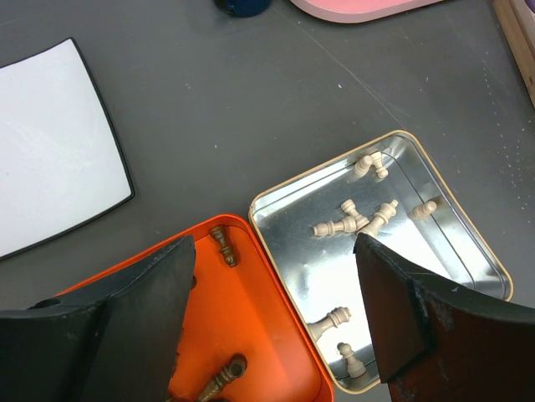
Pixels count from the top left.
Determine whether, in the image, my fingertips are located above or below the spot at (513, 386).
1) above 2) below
1) above
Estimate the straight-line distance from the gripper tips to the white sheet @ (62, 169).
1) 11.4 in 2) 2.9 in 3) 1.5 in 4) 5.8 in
1) 11.4 in
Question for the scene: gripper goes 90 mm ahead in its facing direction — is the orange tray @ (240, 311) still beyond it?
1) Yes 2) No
2) No
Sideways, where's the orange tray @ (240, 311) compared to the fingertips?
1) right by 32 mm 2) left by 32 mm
2) left by 32 mm
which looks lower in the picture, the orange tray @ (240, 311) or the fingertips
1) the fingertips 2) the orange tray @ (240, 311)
2) the orange tray @ (240, 311)
